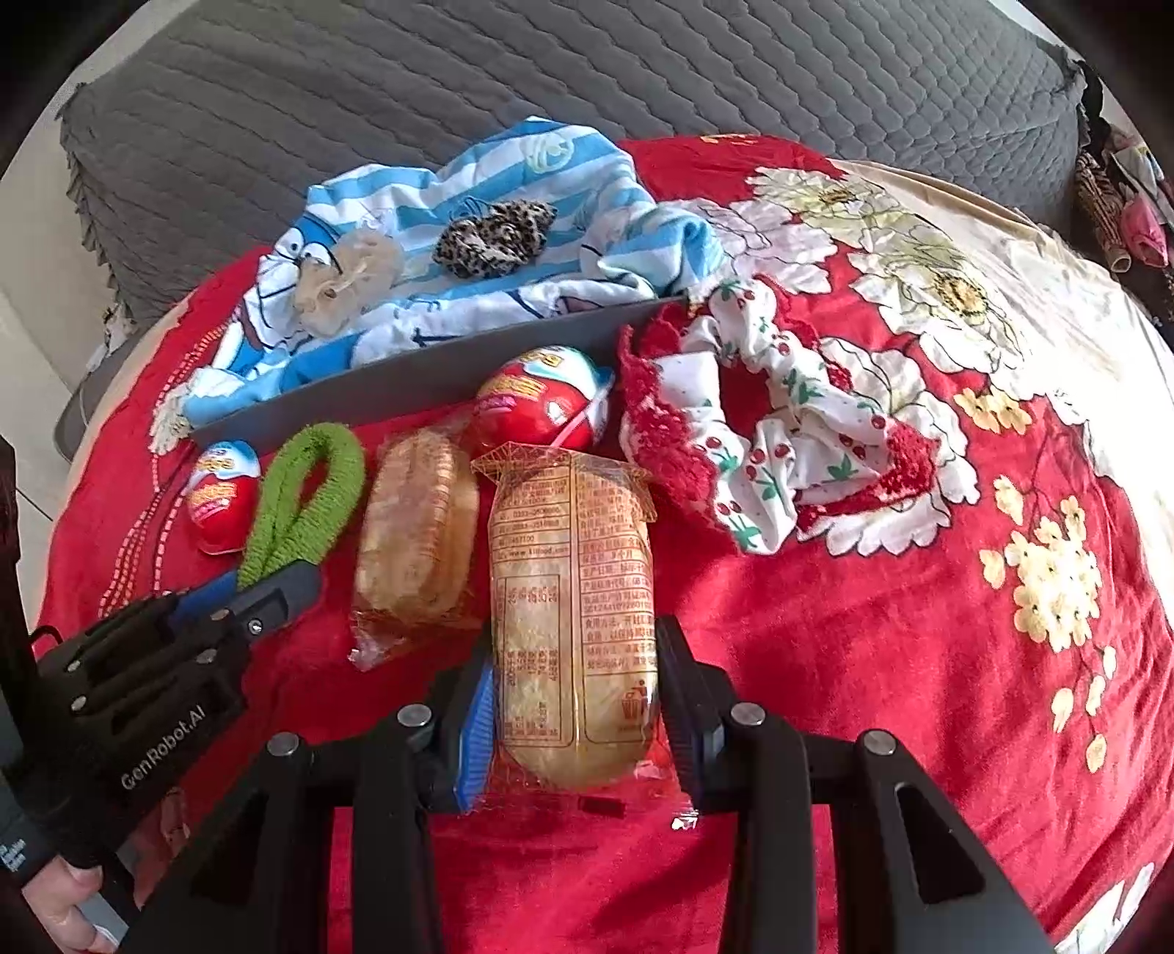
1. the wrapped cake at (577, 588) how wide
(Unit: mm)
The wrapped cake at (577, 588): about 37 mm.
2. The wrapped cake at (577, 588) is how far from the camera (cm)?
I'd say 10.0 cm.
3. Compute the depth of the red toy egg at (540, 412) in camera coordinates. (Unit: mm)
It's roughly 149 mm from the lens.
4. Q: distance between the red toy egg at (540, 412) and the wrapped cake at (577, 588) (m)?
Estimated: 0.072 m.
